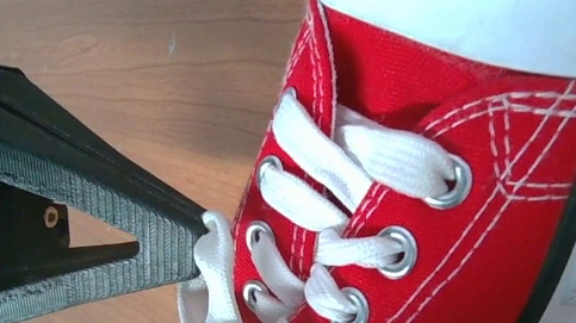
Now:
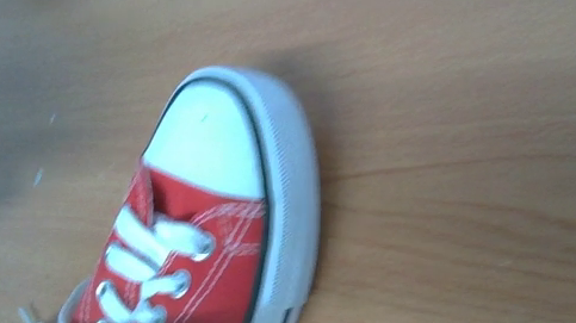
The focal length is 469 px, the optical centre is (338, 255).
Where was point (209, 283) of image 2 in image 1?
[459, 254]
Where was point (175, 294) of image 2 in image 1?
[387, 272]
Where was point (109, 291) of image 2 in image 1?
[265, 240]
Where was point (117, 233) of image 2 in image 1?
[275, 140]
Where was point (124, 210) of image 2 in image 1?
[286, 99]
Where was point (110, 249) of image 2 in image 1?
[265, 169]
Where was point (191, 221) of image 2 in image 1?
[419, 127]
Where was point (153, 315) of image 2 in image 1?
[342, 303]
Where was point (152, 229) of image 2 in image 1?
[335, 139]
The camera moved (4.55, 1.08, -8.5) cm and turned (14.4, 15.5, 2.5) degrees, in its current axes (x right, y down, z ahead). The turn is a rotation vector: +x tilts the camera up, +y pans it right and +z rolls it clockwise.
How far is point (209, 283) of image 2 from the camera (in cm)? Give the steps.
Same point in image 1: (459, 254)
Lens distortion: small
Without the rotation = (459, 254) rotated by (-14.4, -15.5, -2.5) degrees = (333, 371)
Disparity in x = 333 - 209 = 124 px
Pixels from centre = 333 - 338 = -5 px
Depth = (focal length · move right - pixels from centre · move ahead) / disparity = (469 · 4.55 - (-5) · (-8.5)) / 124 = (2133.95 - 42.5) / 124 = 2091.45 / 124 = 16.9 cm
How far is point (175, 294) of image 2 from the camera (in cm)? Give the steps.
Same point in image 1: (387, 272)
Lens distortion: small
Without the rotation = (387, 272) rotated by (-14.4, -15.5, -2.5) degrees = (261, 396)
Disparity in y = 396 - 294 = 102 px
Pixels from centre = 396 - 255 = 141 px
Depth = (focal length · move down - pixels from centre · move ahead) / disparity = (469 · 1.08 - 141 · (-8.5)) / 102 = (506.52 - (-1198.5)) / 102 = 1705.02 / 102 = 16.7 cm
